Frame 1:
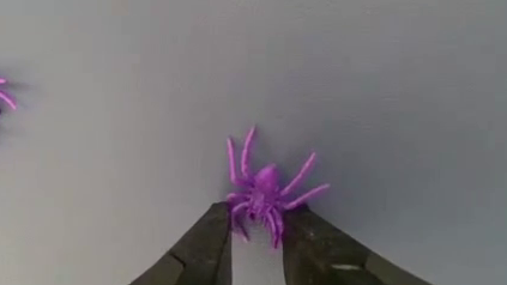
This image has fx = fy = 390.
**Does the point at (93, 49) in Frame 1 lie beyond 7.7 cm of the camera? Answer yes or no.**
yes

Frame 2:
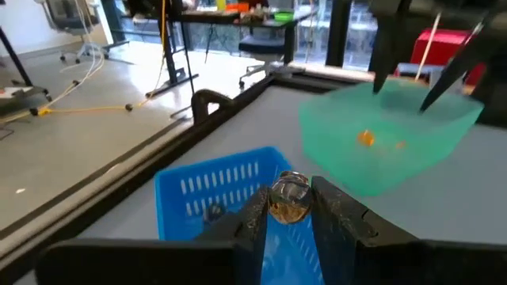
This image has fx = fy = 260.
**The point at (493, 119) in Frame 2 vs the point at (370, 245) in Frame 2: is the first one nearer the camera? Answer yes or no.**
no

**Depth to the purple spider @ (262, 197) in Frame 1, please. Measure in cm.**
10.3 cm

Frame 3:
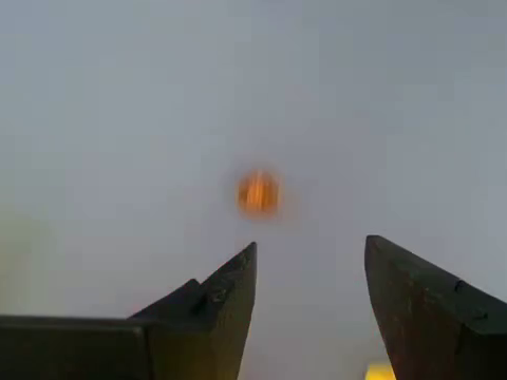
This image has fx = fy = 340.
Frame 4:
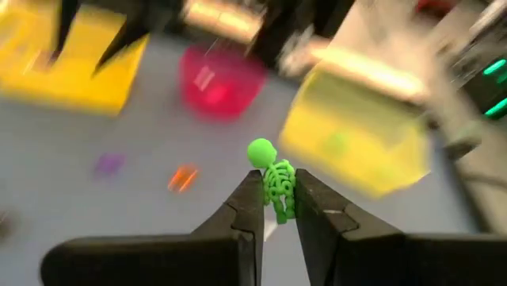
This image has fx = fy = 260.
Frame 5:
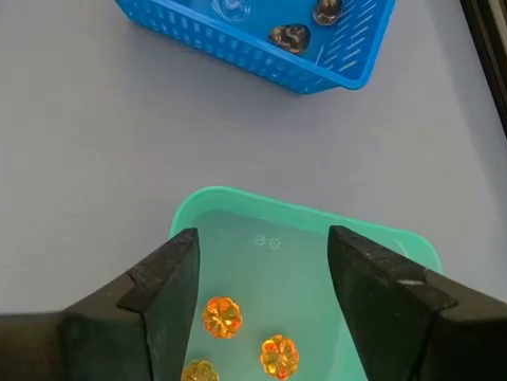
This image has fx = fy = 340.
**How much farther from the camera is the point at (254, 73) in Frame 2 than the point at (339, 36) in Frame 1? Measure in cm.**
269.8 cm

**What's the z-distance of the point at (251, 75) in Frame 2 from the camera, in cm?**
282.6 cm

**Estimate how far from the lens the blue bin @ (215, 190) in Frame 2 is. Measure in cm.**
24.4 cm

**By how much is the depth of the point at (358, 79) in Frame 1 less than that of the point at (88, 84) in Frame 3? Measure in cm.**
9.6 cm

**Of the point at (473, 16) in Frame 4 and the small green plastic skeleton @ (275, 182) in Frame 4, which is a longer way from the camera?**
the point at (473, 16) in Frame 4

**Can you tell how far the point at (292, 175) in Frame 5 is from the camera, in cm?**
22.3 cm

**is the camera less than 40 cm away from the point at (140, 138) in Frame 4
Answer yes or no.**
yes

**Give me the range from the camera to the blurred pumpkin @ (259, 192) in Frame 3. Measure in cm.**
18.5 cm

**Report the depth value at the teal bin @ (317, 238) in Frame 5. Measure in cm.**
22.2 cm

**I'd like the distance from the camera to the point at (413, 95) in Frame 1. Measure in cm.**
9.2 cm

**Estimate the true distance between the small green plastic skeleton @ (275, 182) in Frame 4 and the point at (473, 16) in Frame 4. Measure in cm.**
541.8 cm

